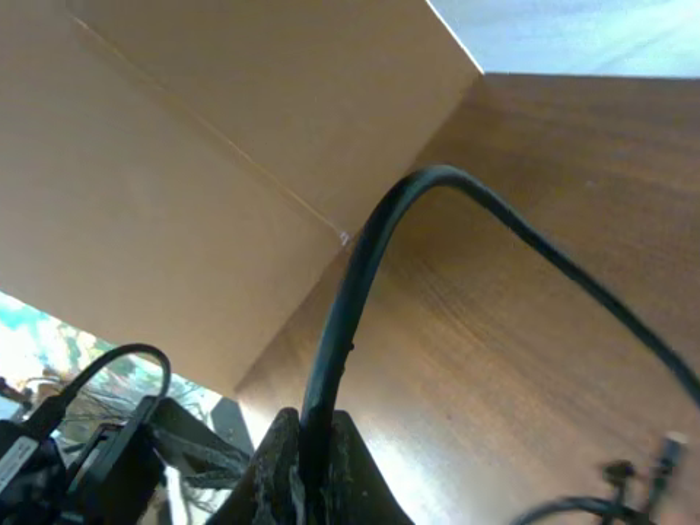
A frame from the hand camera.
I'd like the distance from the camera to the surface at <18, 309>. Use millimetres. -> 2046
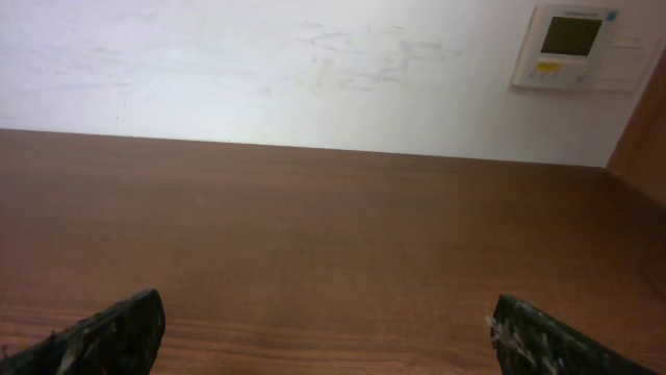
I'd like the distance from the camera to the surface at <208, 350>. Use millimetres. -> 263
